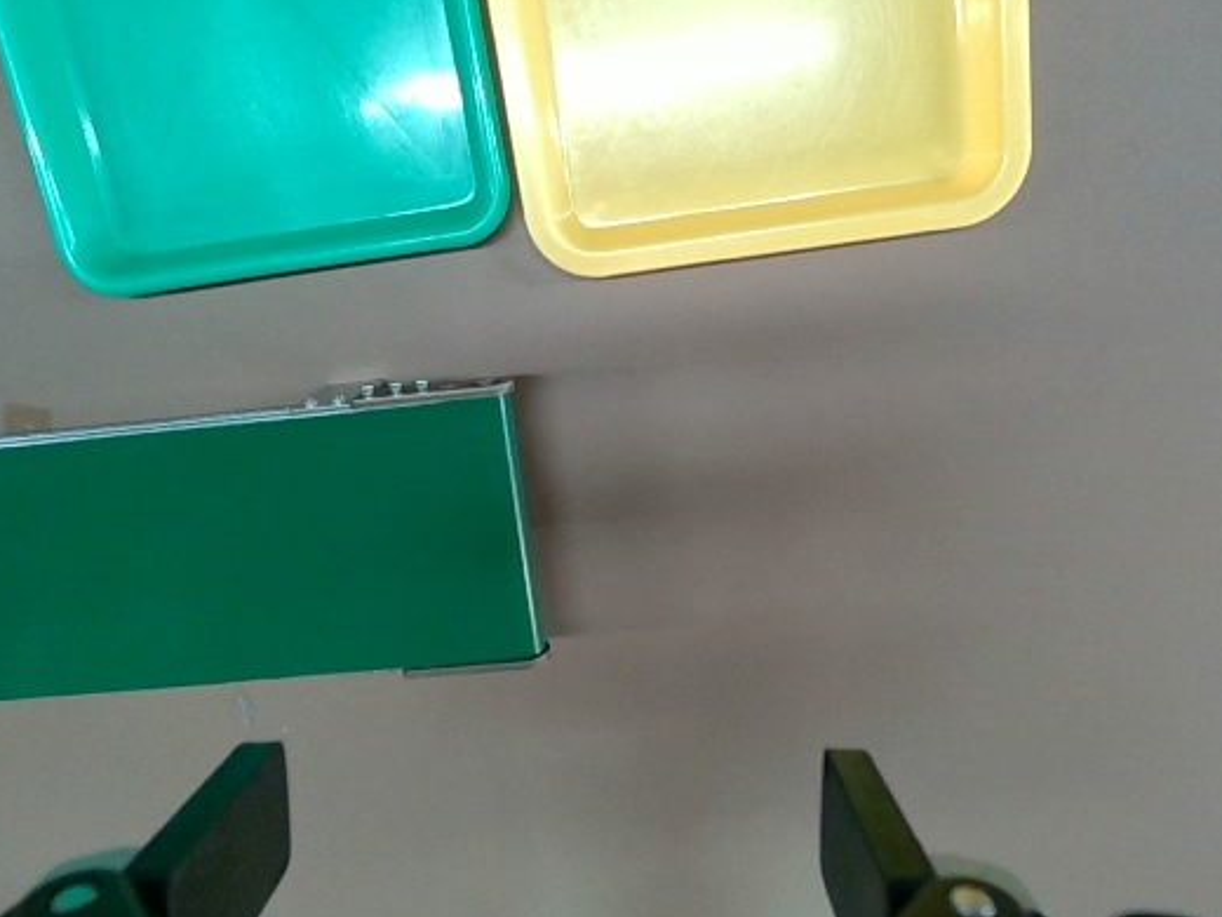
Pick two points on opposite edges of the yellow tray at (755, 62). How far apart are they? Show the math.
Physical span ≈ 26.9 cm
Edges: (504, 74), (1028, 74)
Apparent span = 1028 - 504 = 524 px
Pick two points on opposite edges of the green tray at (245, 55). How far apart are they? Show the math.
Physical span ≈ 24.9 cm
Edges: (13, 89), (480, 20)
Apparent span = sqrt((480 - 13)^2 + (89 - 20)^2) = 472 px
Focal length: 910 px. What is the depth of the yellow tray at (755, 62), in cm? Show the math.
Distance from the camera = focal length * physical span / apparent span = 910 * 26.9 / 524 = 46.7 cm
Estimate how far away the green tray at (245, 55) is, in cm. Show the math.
Distance from the camera = focal length * physical span / apparent span = 910 * 24.9 / 472 = 48.0 cm
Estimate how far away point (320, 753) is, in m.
0.61
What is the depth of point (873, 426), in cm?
53.7
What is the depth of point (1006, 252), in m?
0.51
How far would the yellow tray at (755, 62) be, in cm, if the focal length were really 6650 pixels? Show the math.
Distance from the camera = focal length * physical span / apparent span = 6650 * 26.9 / 524 = 341.4 cm
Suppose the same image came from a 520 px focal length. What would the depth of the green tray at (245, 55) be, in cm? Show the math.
Distance from the camera = focal length * physical span / apparent span = 520 * 24.9 / 472 = 27.4 cm
